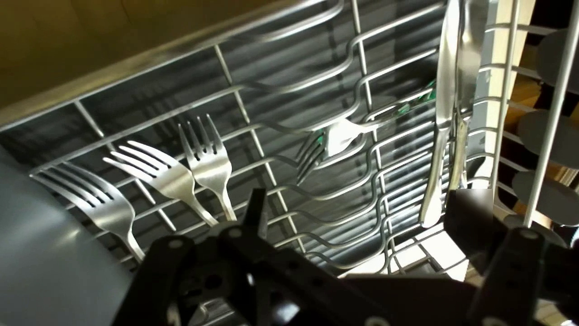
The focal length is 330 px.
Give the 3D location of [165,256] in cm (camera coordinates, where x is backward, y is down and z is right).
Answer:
(-10.0, 2.8, -3.8)

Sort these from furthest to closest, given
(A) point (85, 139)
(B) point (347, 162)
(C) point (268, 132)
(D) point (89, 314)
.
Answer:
(B) point (347, 162), (C) point (268, 132), (A) point (85, 139), (D) point (89, 314)

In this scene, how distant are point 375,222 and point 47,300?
27.5 cm

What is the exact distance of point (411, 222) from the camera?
0.36m

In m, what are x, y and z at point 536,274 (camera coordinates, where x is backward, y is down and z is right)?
(-0.088, 0.029, 0.065)

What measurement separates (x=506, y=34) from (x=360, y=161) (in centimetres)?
14.4

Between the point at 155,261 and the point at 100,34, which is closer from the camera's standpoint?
the point at 155,261

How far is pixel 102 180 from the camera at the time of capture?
0.21 meters

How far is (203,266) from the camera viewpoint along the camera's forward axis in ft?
0.36

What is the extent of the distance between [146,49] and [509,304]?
139mm

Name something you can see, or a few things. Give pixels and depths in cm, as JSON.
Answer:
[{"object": "slanted fork", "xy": [343, 135], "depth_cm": 22.2}]

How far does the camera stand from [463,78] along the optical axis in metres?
0.26

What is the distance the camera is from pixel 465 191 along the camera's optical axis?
0.15 m

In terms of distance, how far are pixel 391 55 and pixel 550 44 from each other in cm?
10.0

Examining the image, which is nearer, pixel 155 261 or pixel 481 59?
pixel 155 261

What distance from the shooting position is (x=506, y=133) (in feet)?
0.94

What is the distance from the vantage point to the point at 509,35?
0.23m

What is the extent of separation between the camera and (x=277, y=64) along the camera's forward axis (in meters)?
0.23
